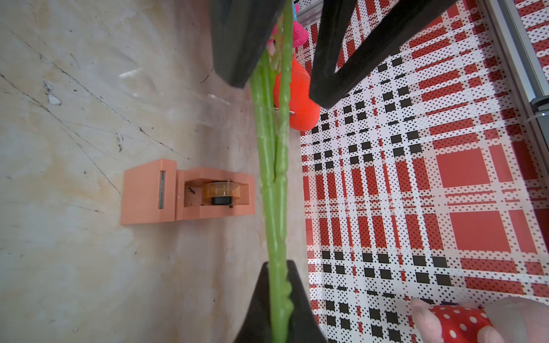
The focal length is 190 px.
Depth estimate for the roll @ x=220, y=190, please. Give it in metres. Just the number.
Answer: 0.19
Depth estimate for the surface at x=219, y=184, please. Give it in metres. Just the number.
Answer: 0.19
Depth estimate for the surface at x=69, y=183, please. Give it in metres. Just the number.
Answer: 0.14
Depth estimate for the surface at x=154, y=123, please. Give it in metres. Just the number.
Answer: 0.20
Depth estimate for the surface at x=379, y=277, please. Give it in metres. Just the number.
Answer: 0.43
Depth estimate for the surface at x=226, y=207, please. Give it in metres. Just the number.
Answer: 0.20
